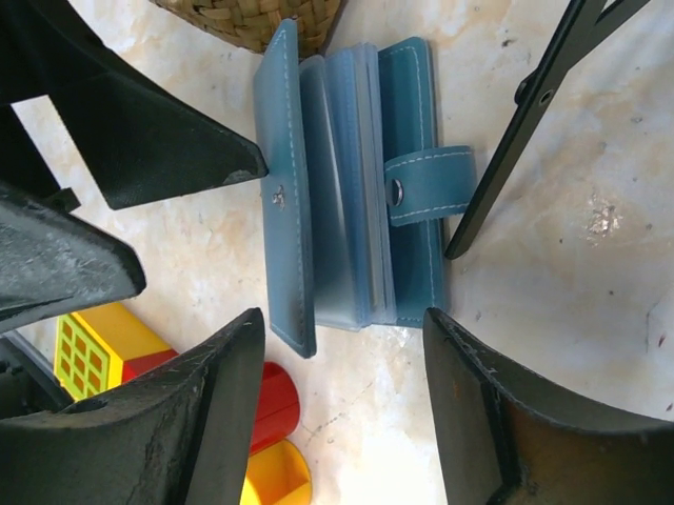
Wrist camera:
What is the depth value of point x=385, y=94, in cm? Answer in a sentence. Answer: Point x=385, y=94 appears at a camera distance of 16.7 centimeters.
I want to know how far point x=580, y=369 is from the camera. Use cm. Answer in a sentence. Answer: Point x=580, y=369 has a depth from the camera of 13.6 centimeters.
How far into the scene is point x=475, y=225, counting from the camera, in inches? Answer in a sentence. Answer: Seen from the camera, point x=475, y=225 lies at a depth of 5.6 inches.
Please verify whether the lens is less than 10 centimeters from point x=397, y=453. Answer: no
